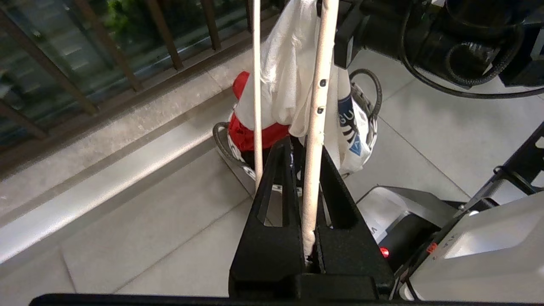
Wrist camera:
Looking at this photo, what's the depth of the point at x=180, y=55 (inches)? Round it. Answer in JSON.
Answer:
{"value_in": 31}
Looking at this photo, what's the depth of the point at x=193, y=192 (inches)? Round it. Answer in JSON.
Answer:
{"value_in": 39}
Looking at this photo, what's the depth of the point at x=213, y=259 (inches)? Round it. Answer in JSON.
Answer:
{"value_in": 35}
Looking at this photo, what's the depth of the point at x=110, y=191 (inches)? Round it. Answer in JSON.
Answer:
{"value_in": 35}
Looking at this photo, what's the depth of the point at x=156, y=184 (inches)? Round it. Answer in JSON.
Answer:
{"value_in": 39}
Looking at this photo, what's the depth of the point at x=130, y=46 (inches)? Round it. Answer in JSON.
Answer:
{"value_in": 27}
